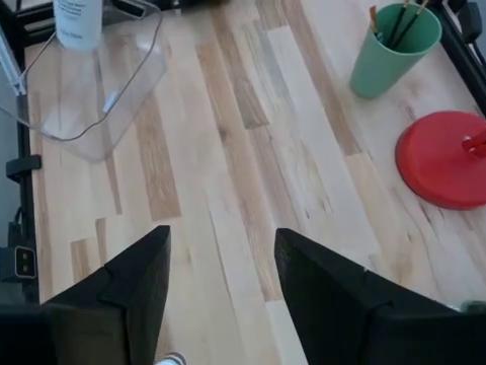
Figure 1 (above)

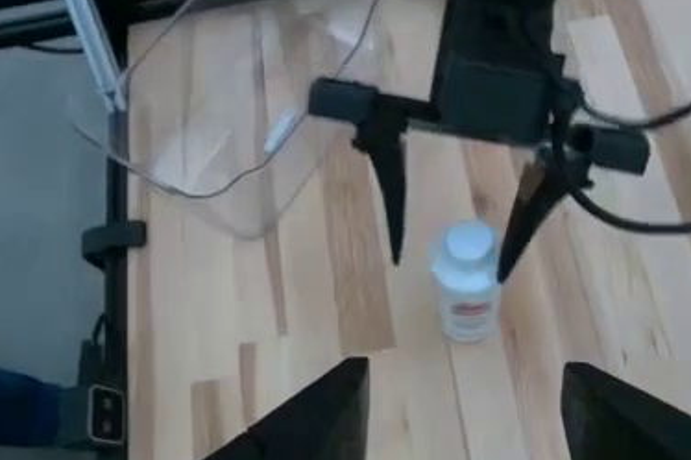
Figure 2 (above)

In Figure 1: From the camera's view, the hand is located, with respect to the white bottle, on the right.
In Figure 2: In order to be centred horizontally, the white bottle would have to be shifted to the left.
